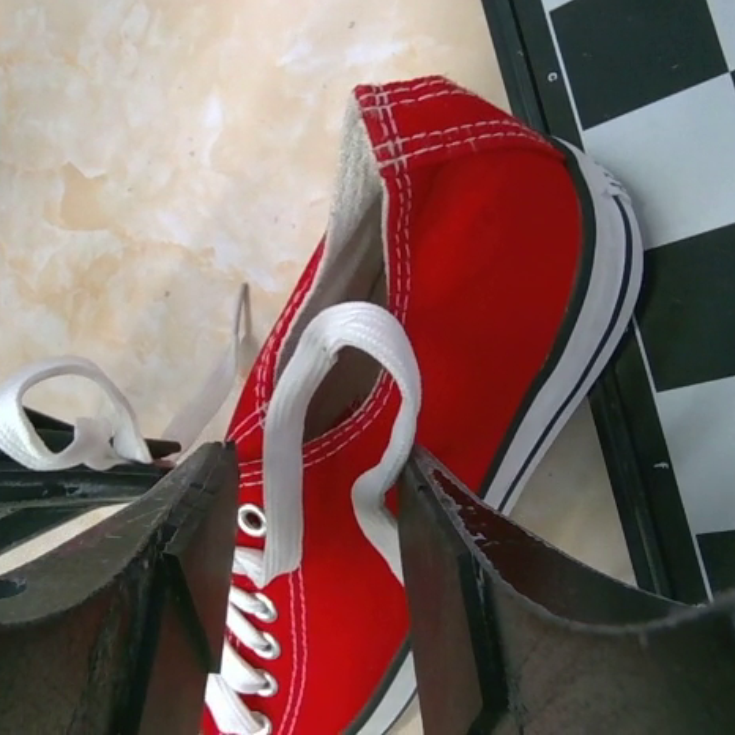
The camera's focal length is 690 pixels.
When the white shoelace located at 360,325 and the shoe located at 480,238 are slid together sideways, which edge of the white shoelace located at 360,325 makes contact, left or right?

right

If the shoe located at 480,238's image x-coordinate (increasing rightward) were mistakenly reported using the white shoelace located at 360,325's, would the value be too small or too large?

too small

